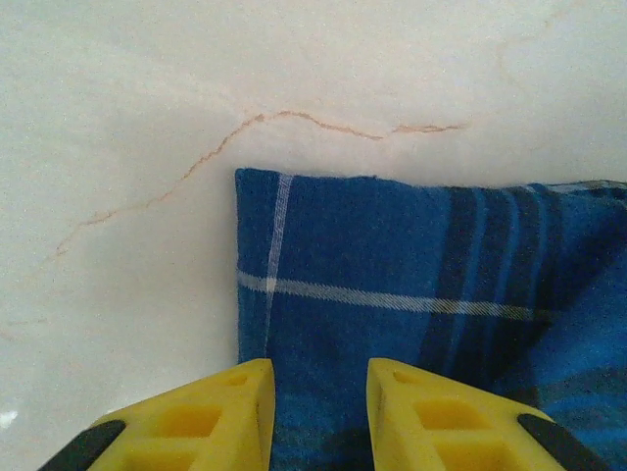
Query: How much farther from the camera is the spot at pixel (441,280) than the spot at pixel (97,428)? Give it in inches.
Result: by 2.3 in
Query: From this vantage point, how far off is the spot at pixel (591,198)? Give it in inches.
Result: The depth is 5.1 in.
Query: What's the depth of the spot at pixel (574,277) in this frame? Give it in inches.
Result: I'd estimate 5.1 in.
